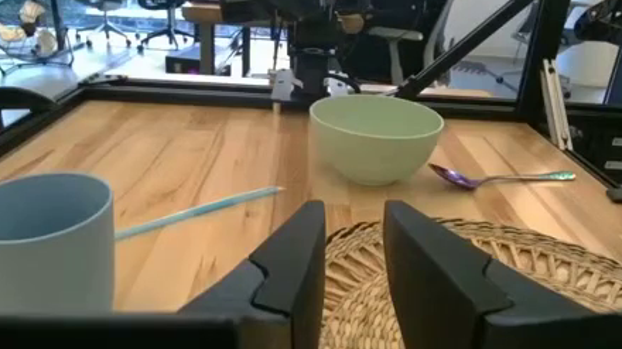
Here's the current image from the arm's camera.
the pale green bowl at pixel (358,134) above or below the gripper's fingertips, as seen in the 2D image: above
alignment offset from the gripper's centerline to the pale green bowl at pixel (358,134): right by 3 cm, down by 10 cm
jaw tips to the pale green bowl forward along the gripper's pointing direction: 35 cm
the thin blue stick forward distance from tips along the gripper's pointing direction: 36 cm
